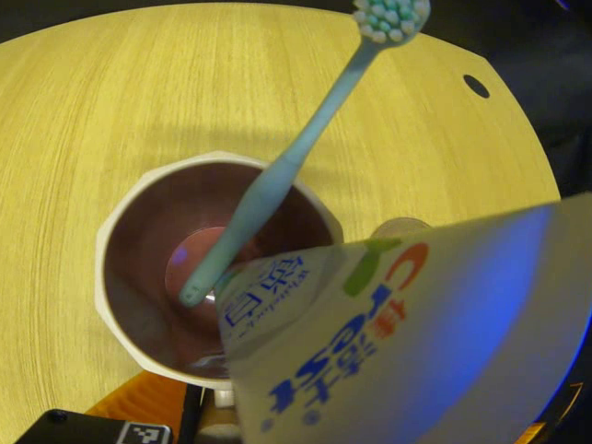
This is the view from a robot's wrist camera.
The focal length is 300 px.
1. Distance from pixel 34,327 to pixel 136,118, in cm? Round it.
about 25 centimetres
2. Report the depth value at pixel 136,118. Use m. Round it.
about 0.24 metres
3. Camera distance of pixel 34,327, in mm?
about 167 millimetres
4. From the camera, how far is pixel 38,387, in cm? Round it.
about 15 centimetres
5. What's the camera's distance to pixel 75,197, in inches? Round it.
about 8 inches
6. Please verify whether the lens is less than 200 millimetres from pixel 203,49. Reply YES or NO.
NO
